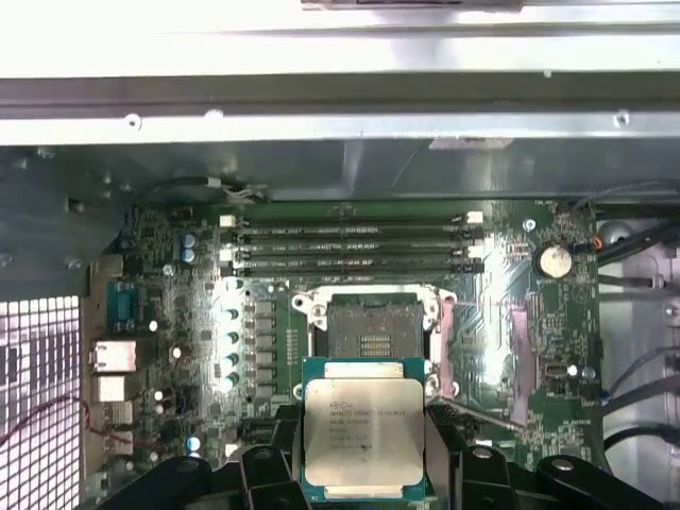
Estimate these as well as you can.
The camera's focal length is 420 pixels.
How far is the socket at (373, 329) from me, looking through this camera? Report lengths in mm.

262

Does point (308, 440) sit beyond the 200 mm mark from the camera? Write 1 for yes and 0 for no.

0

For the log: distance between point (27, 82) and the socket at (373, 329)? Report lengths in mm.

204

